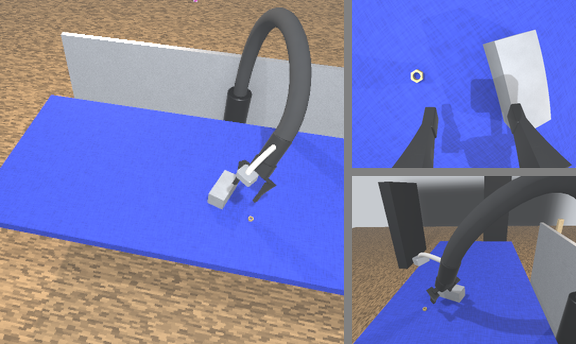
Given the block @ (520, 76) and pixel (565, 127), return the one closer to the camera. The block @ (520, 76)
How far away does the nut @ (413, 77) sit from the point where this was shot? Roughly 0.153 metres
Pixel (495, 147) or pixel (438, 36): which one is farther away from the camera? Pixel (495, 147)
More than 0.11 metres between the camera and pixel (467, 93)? Yep
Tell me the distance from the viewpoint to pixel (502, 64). Roughly 0.125 metres
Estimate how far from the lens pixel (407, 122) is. Roughly 0.167 metres
